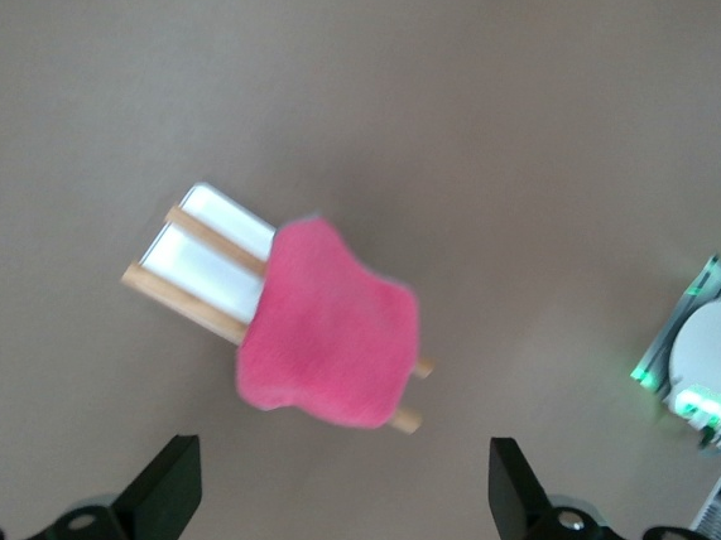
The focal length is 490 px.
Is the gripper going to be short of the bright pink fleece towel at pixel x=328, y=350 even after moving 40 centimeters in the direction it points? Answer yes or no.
no
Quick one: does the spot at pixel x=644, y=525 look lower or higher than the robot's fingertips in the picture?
lower
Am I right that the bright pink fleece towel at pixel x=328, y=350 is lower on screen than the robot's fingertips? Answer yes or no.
no
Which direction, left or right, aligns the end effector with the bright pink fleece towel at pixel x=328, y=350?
left
